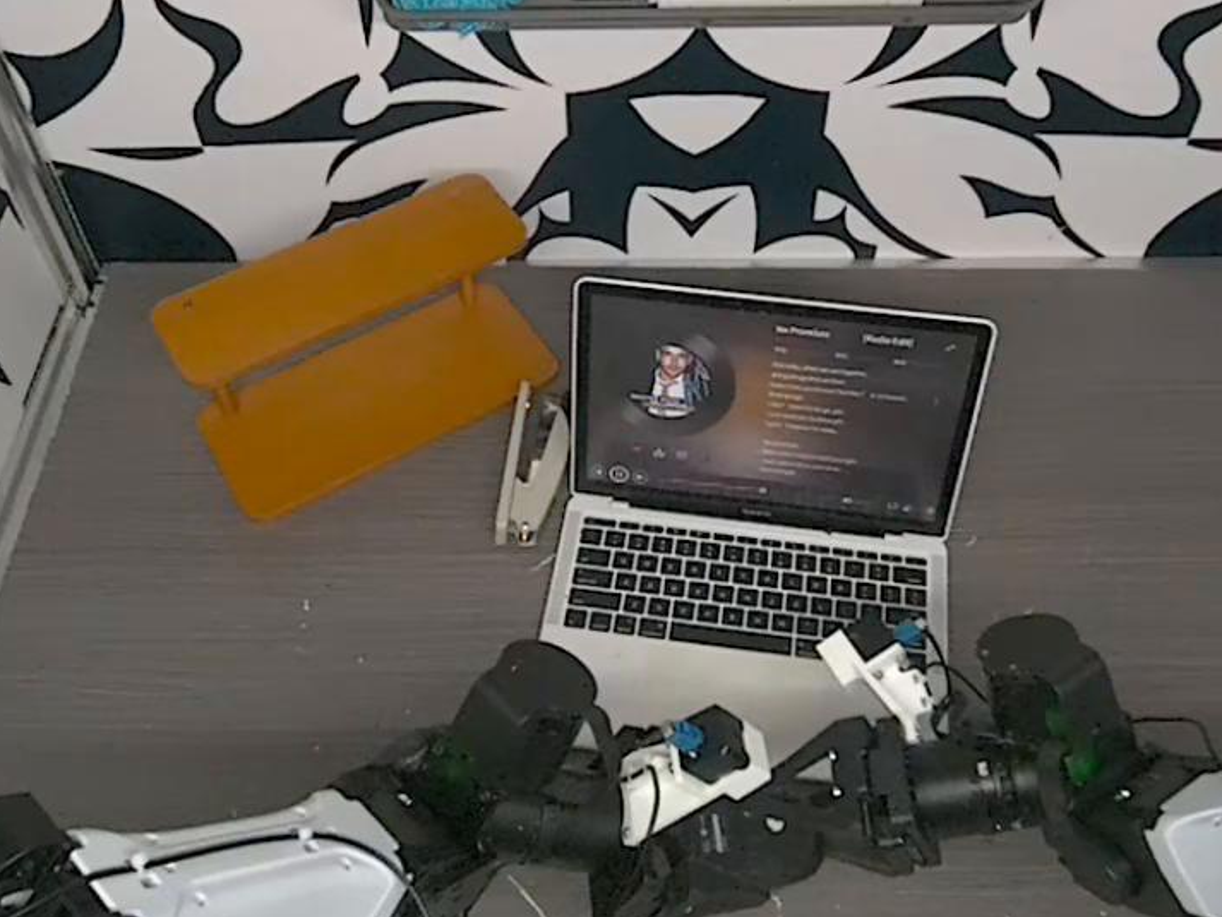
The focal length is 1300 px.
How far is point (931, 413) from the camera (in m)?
0.956
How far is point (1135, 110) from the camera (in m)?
1.143
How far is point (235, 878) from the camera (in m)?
0.531
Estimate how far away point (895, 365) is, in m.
0.938
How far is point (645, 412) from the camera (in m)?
0.989
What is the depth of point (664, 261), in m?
1.245
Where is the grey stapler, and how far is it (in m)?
(539, 441), 1.070 m
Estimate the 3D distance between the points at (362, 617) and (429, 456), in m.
0.154
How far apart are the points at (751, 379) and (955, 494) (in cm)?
18.6
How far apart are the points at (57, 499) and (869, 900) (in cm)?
70.5
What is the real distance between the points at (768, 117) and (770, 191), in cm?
8.4
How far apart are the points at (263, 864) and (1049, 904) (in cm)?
55.0
